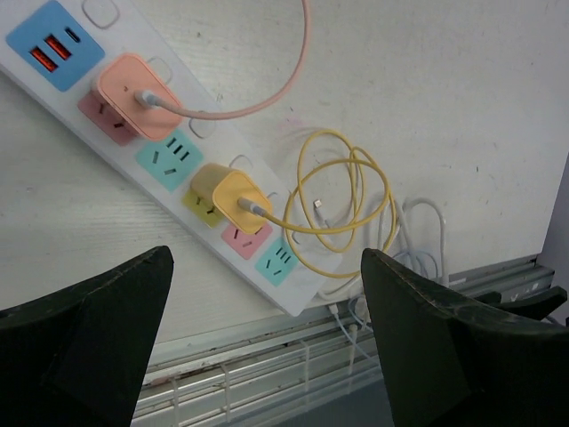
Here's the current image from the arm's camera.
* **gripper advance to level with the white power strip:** 10.9 centimetres
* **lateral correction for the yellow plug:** 3.0 centimetres to the left
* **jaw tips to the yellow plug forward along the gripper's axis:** 6.5 centimetres
